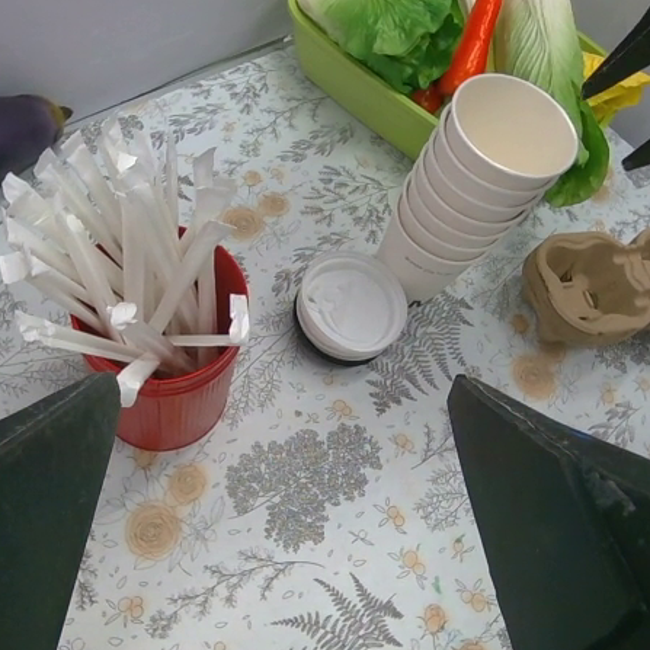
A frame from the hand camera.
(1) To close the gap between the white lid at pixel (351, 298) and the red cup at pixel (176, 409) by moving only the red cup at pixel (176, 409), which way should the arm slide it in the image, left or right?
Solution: right
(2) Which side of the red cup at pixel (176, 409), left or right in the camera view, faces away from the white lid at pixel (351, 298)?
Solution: left
